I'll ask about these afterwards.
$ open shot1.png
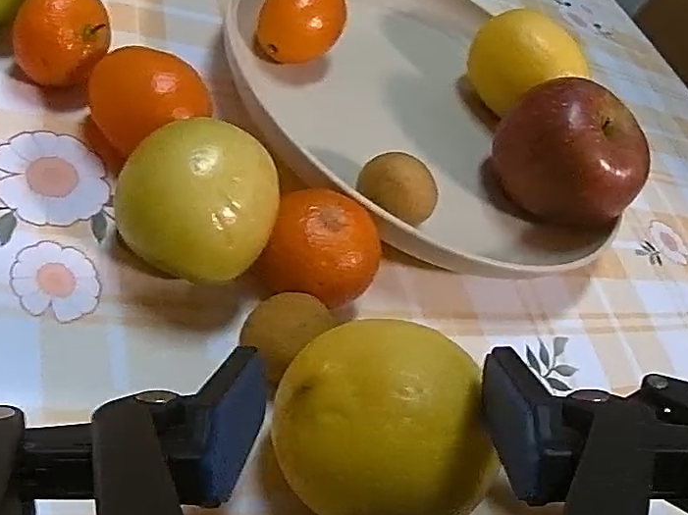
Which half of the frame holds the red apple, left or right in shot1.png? right
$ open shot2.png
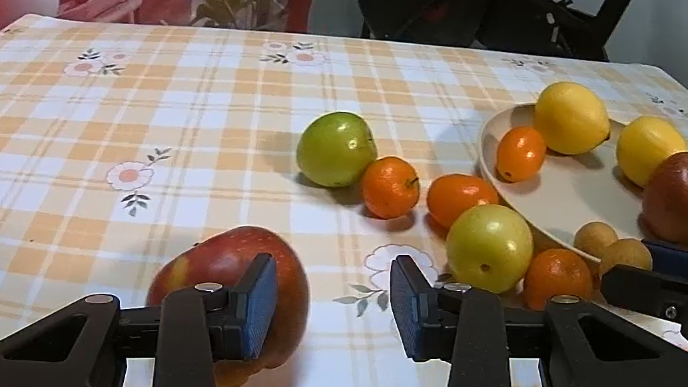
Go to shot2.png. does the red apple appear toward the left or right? right
